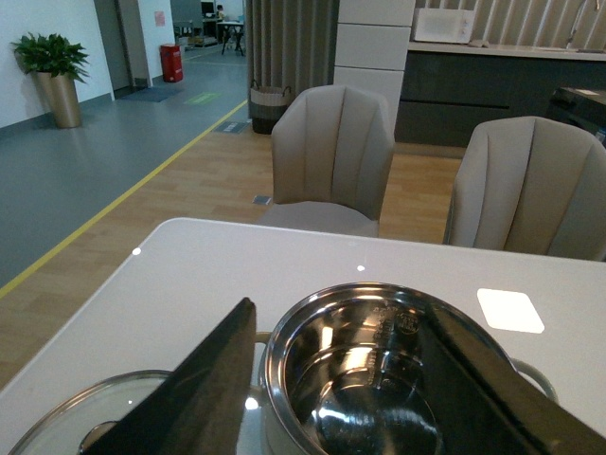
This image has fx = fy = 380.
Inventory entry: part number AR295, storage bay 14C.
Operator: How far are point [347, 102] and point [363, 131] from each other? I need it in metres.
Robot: It's about 0.135 m.
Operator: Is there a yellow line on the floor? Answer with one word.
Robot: Yes
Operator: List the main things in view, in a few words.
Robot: metal pot, glass lid, white table, two chairs, plant, microwave, curtain
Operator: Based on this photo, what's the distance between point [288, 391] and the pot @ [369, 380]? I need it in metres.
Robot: They're about 0.121 m apart.
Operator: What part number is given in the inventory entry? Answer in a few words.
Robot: AR295
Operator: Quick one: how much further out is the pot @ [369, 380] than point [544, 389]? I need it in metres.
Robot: I'd say 0.086 m.
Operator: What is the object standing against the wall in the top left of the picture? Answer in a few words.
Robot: a potted green plant
